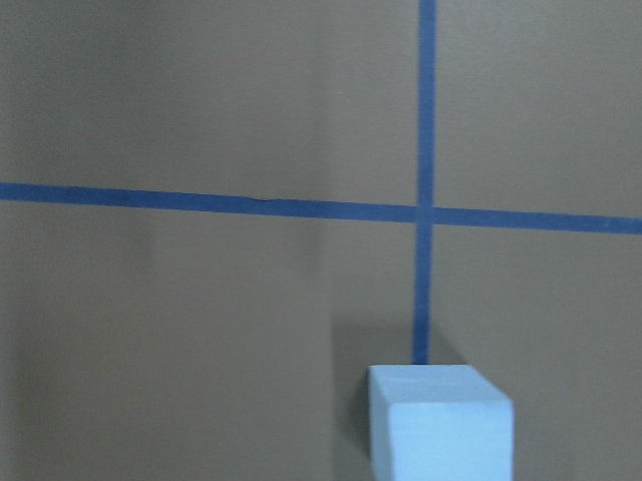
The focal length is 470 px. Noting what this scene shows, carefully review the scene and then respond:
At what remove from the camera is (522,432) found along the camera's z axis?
0.925 ft

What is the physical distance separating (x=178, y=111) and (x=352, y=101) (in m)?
0.10

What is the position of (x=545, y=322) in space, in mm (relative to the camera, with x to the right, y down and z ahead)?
(134, 48, 279)

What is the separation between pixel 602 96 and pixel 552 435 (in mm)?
205

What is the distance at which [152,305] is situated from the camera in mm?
273

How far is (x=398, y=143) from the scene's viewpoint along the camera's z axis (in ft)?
0.89

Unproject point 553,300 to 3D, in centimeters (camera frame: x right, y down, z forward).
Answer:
(13.9, 3.4, 27.8)

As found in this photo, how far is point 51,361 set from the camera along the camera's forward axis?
273 mm

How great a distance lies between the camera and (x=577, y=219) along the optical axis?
27.6 cm

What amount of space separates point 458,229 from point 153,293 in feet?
0.60

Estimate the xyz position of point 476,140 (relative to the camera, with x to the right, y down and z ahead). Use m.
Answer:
(0.091, -0.060, 0.272)

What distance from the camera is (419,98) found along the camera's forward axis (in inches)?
10.63

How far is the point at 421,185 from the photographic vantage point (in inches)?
10.74

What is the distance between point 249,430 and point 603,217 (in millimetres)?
246

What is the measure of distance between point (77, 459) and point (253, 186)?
0.633 feet

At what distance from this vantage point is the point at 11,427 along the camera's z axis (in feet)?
0.90

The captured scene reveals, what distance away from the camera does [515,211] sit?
27.5 cm

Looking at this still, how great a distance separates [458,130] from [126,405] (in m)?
0.25
